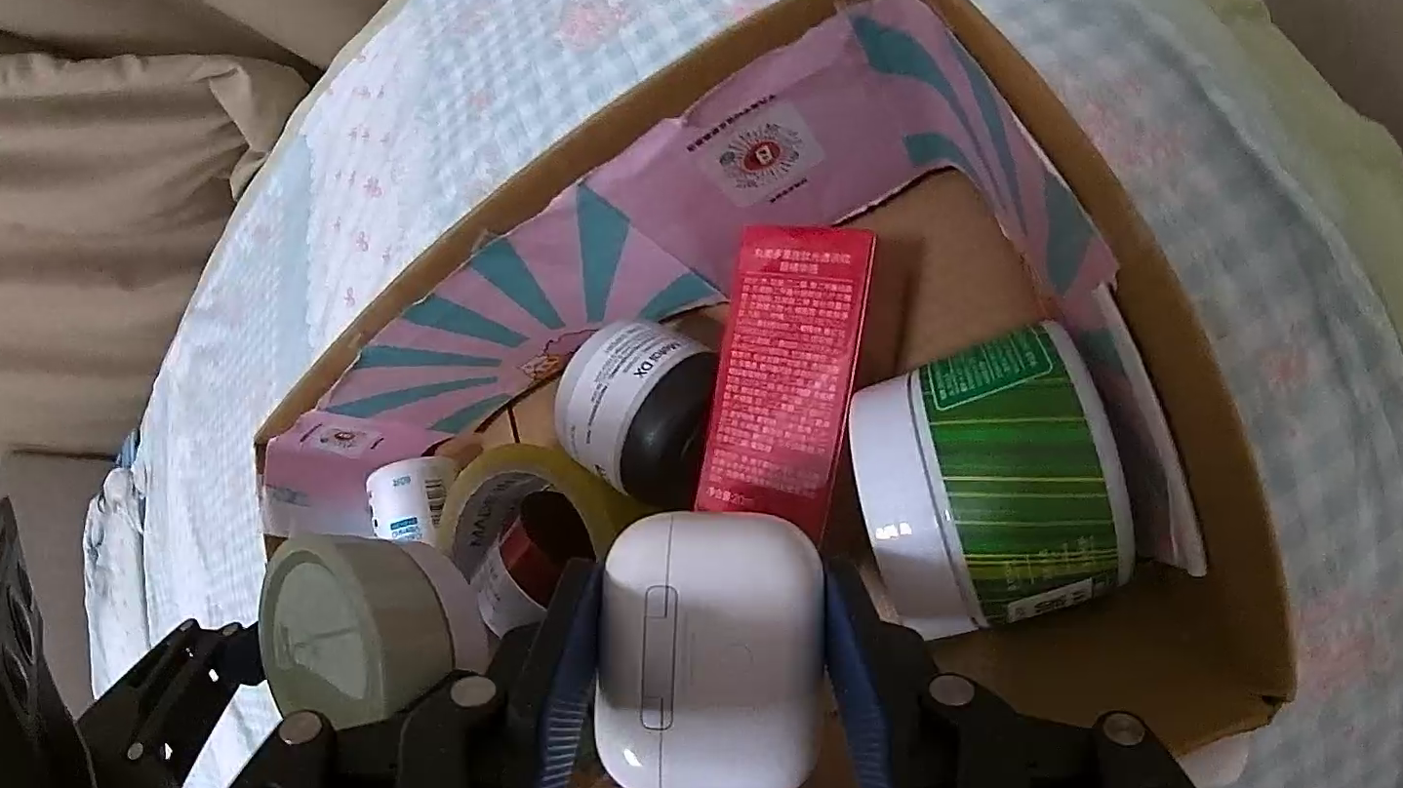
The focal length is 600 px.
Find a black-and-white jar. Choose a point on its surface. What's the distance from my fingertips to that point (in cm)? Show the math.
Where the fingertips would meet: pixel (712, 586), depth ≈ 12.9 cm
Black-and-white jar: pixel (633, 409), depth ≈ 17.5 cm
Forward = object depth - fingertip depth = 17.5 - 12.9 = 4.6 cm
Right of the fingertips ≈ -2.3 cm
Down from the fingertips ≈ -4.0 cm
Straight-line distance = √(forward² + right² + down²) = √(4.6² + (-2.3)² + (-4.0)²) = 6.5 cm
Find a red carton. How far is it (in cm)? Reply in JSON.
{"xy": [789, 384], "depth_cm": 16.1}
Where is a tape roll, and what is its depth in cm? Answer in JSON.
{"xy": [531, 501], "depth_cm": 20.3}
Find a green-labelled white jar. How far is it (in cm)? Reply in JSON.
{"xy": [999, 482], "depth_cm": 10.8}
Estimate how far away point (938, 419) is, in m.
0.117
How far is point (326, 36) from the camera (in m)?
0.488
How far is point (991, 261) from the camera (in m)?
0.168
